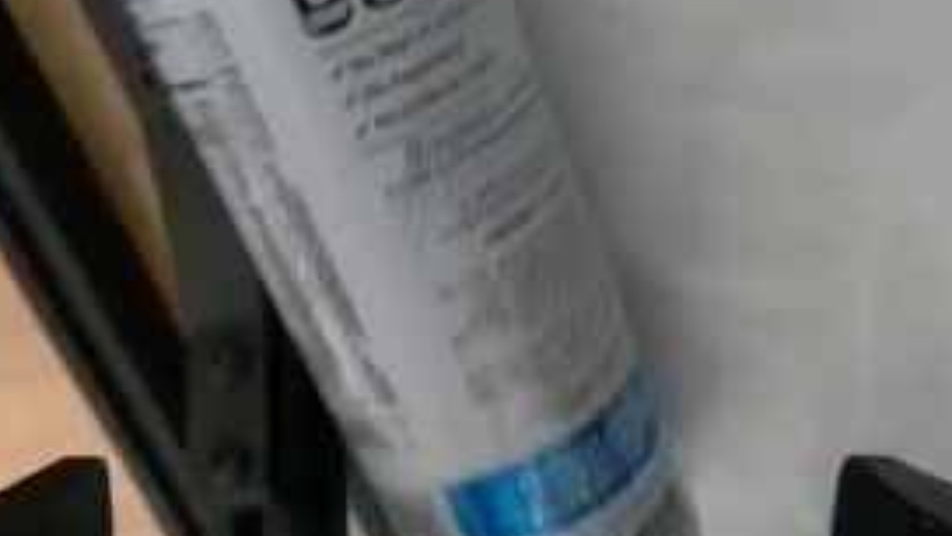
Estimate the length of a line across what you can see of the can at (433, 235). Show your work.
Physical size ≈ 5.4 cm
Opposite edges: (278, 305), (572, 174)
Size in the image = √((572 − 278)² + (305 − 174)²) = 322 px
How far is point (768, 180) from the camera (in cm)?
21.1
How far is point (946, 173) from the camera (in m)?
0.200
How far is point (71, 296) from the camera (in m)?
0.252
